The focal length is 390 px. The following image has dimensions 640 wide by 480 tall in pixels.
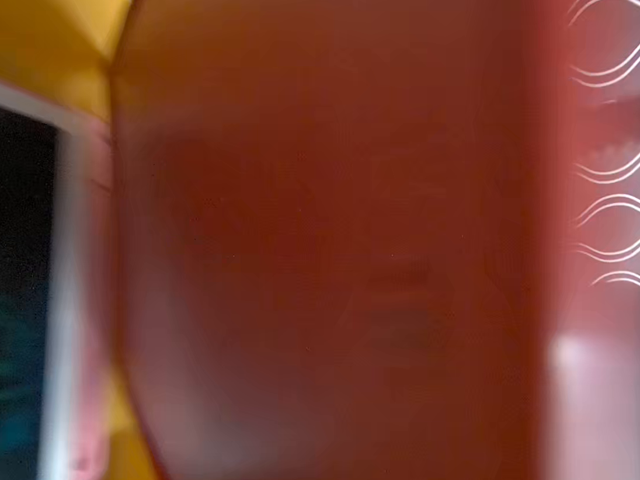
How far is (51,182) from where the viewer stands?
179mm

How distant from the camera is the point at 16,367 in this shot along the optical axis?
0.544 feet

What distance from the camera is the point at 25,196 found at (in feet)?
0.554

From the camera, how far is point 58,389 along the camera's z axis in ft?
0.596

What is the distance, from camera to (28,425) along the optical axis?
0.560 ft

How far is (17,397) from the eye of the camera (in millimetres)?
167
